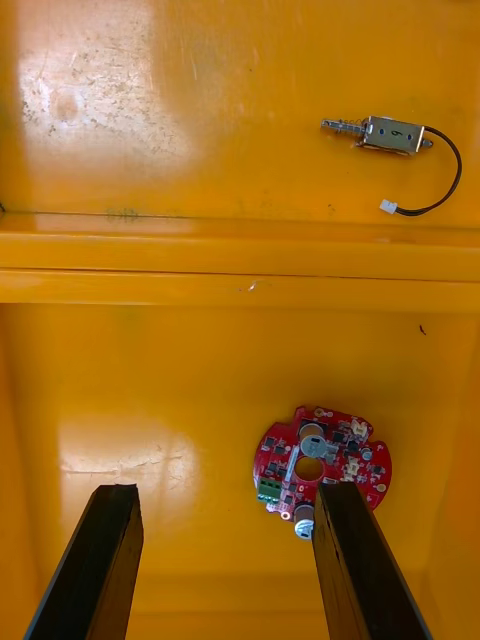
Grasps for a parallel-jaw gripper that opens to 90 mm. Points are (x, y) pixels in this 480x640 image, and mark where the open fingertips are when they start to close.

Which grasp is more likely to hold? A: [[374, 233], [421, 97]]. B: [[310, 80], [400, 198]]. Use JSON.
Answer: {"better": "A", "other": "slips"}

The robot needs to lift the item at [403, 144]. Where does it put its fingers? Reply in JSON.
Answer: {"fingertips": [[353, 96], [440, 209]]}

